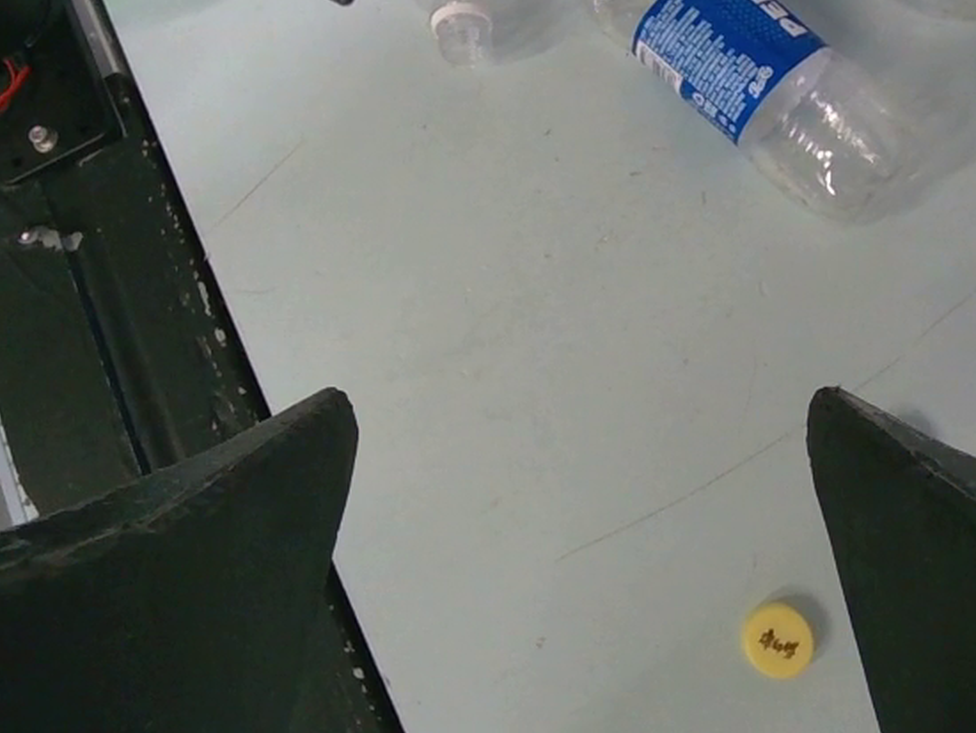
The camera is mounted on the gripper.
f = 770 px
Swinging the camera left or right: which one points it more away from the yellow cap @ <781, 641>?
left
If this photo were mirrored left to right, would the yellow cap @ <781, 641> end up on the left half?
yes
